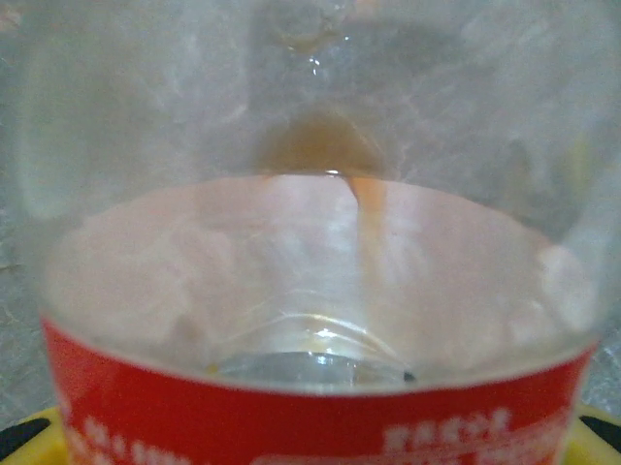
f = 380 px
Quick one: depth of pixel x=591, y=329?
about 18.2cm
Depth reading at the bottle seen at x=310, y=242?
about 18.2cm
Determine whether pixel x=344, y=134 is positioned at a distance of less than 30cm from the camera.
yes
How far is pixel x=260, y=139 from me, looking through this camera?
about 17.6cm
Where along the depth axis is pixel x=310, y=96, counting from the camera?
about 17.5cm
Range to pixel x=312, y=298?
about 18.3cm
